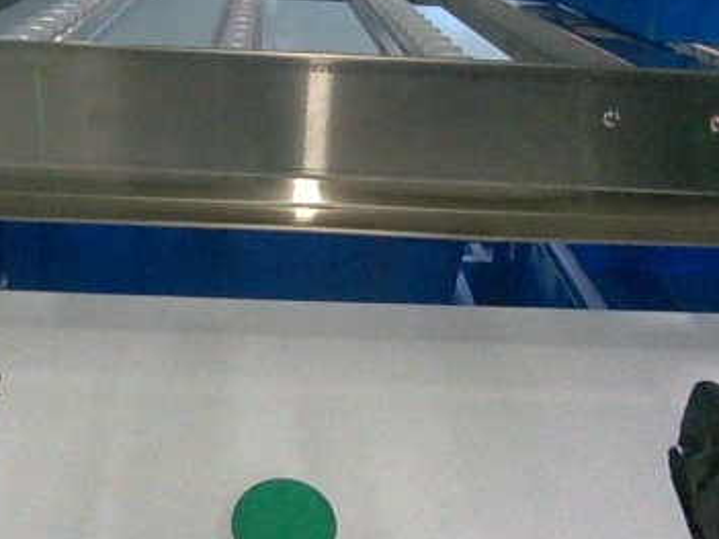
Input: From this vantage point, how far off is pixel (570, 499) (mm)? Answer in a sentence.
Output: Relative to the camera, pixel (570, 499) sits at a depth of 429 mm.
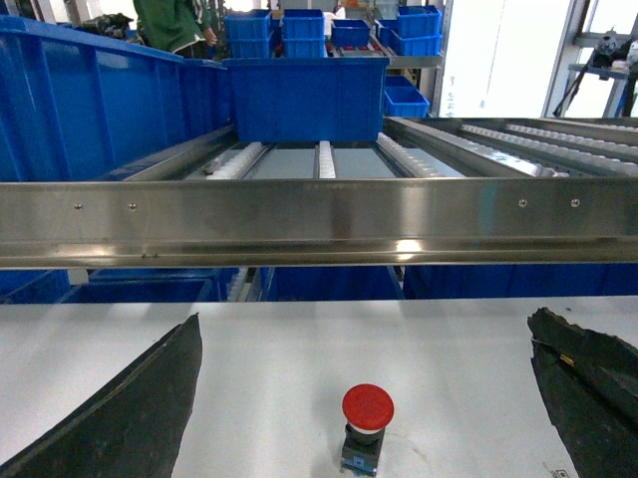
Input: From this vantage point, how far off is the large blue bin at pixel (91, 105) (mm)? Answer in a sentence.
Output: Relative to the camera, the large blue bin at pixel (91, 105) sits at a depth of 484 mm.
